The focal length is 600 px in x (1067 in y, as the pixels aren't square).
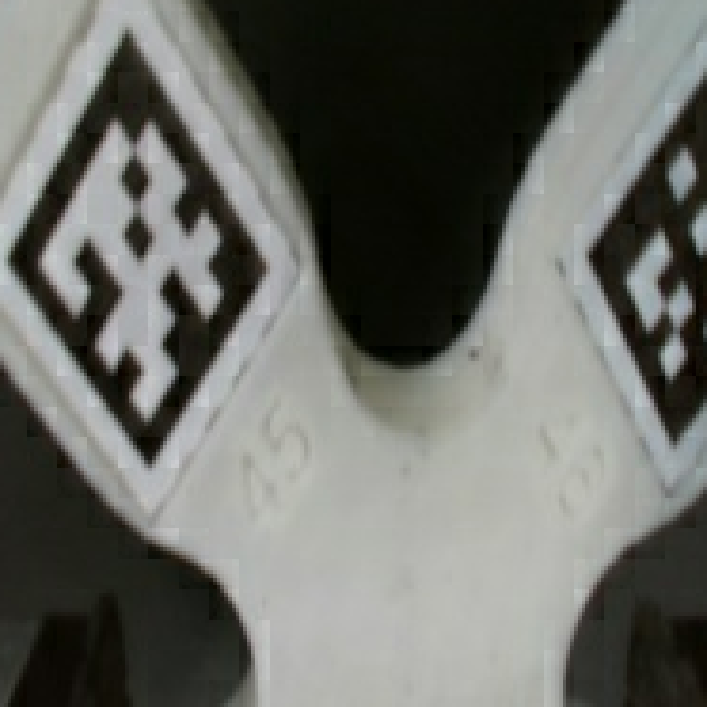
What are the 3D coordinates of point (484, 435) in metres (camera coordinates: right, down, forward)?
(0.016, 0.005, 0.072)

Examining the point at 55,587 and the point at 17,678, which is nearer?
the point at 17,678

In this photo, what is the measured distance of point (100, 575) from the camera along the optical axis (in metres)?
0.116

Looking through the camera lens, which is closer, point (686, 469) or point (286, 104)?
point (686, 469)

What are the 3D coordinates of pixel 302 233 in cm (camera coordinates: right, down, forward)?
(-0.6, -0.7, 6.6)

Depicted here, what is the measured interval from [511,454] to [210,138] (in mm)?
40

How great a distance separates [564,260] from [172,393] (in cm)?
4.5

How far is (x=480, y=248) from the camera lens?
0.110 meters

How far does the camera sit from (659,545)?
12.7 cm

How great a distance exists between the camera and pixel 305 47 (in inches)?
3.93

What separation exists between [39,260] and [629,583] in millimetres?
116

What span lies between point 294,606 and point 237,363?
1.9 cm

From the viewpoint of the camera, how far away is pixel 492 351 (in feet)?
0.244

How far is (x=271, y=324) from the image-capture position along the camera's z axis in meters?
0.067

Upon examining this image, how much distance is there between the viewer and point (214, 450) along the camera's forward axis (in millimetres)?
69

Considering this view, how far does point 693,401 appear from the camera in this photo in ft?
0.243

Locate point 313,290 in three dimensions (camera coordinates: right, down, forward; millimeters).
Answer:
(-4, -4, 67)

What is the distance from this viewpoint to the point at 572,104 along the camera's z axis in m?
0.074

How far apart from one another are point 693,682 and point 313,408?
0.048 m
